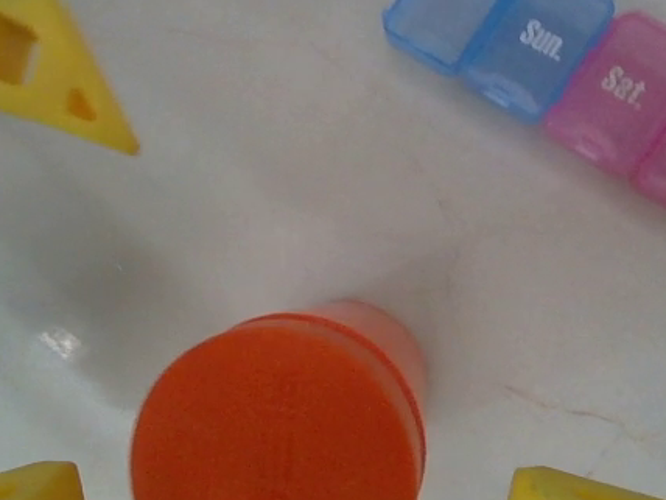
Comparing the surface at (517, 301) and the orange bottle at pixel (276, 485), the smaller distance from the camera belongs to the orange bottle at pixel (276, 485).
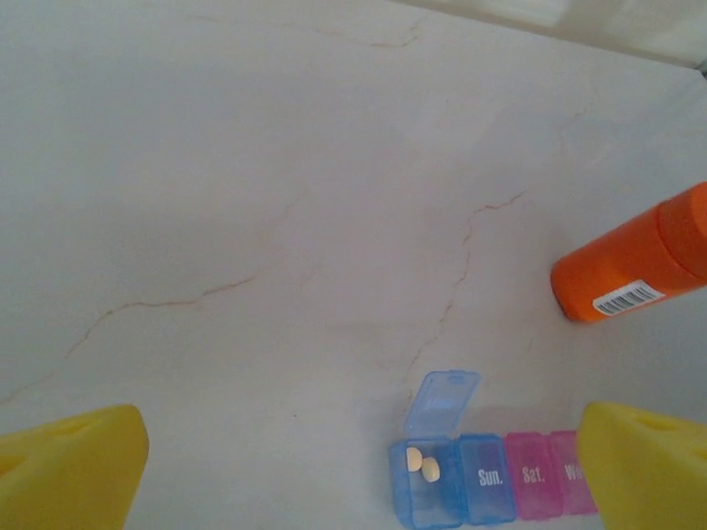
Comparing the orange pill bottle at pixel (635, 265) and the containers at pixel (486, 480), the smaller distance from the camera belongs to the containers.
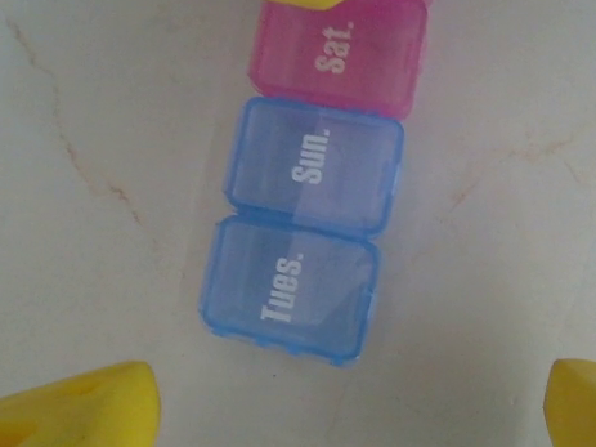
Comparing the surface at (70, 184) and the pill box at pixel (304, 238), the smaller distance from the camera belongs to the pill box at pixel (304, 238).
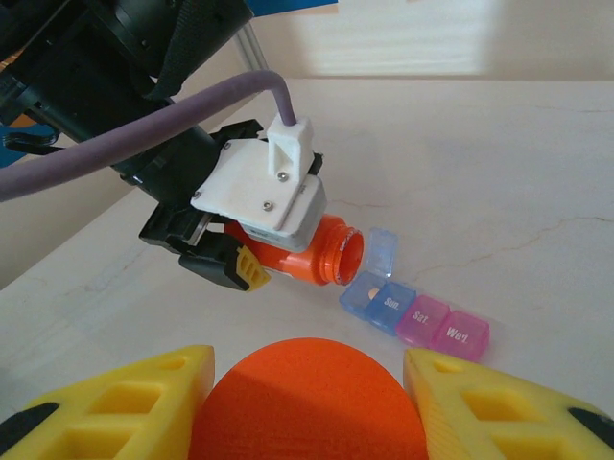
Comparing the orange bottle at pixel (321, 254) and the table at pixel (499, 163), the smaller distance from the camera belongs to the orange bottle.
